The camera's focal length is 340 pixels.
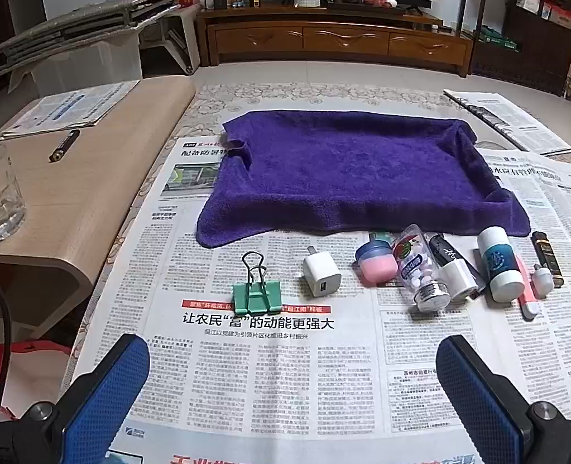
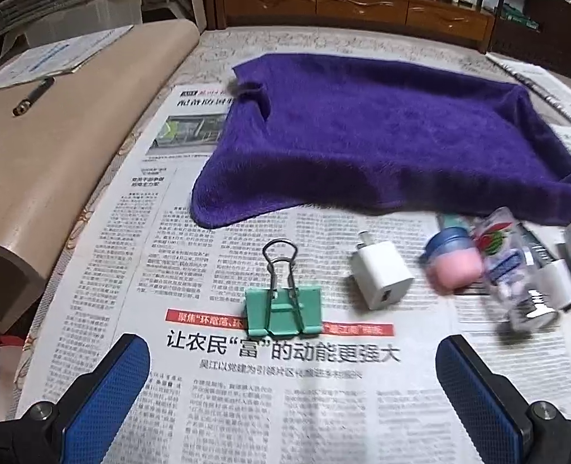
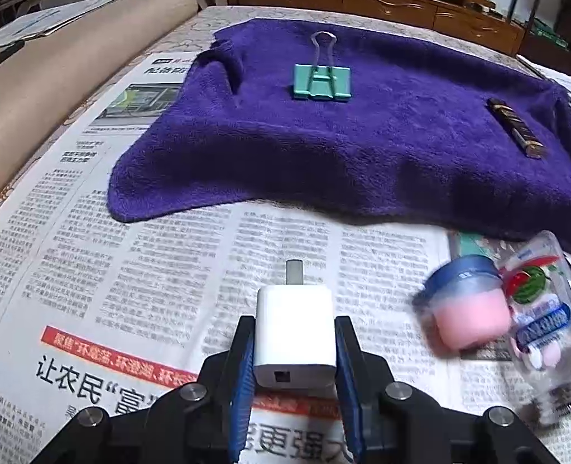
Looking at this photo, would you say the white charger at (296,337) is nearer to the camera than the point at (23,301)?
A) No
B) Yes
B
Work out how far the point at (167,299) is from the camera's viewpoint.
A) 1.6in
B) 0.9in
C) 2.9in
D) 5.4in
D
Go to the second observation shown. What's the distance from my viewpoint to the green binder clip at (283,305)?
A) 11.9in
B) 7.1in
B
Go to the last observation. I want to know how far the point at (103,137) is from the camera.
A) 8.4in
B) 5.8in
A
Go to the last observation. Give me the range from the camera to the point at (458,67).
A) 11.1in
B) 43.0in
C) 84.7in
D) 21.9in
A
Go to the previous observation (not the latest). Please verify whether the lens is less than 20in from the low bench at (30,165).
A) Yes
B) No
A
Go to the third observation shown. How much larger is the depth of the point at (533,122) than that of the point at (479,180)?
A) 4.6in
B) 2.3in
A
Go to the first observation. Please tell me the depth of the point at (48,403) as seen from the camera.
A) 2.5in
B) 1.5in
A
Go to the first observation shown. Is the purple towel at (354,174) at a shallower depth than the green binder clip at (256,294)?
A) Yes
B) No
B
